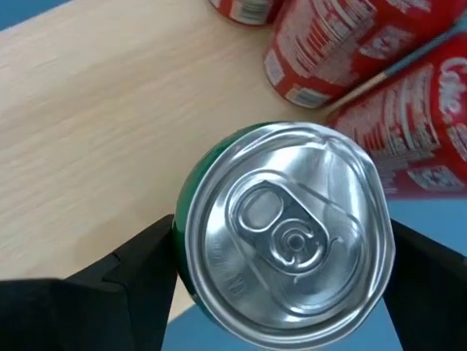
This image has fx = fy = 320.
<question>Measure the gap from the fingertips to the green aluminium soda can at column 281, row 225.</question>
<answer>33 millimeters.</answer>
